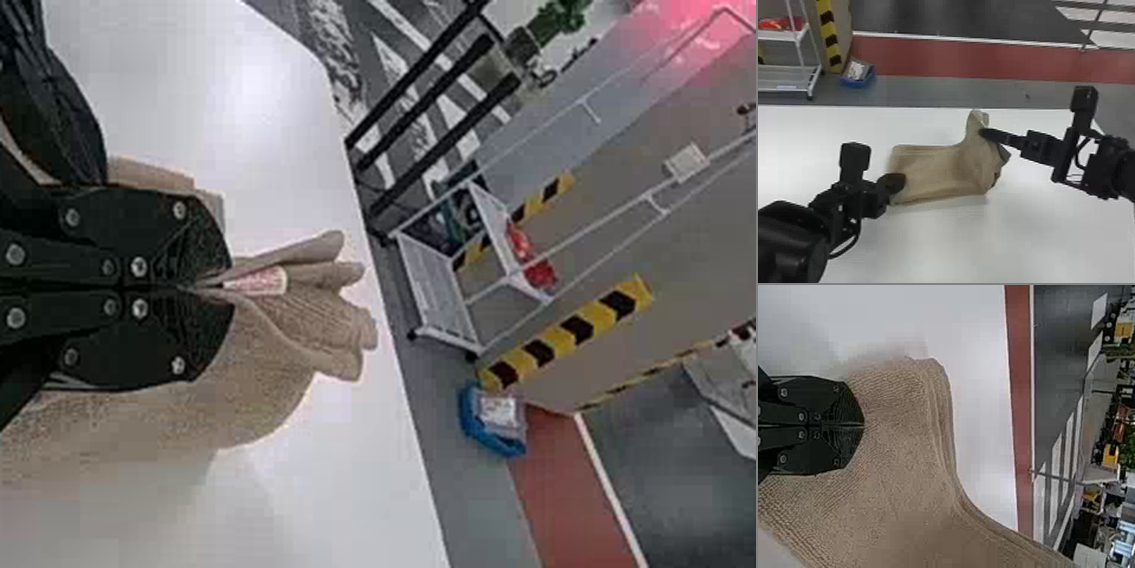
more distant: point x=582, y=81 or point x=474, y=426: Point x=582, y=81.
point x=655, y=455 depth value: 350 cm.
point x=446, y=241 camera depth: 280 cm.
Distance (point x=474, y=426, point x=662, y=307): 88 cm.
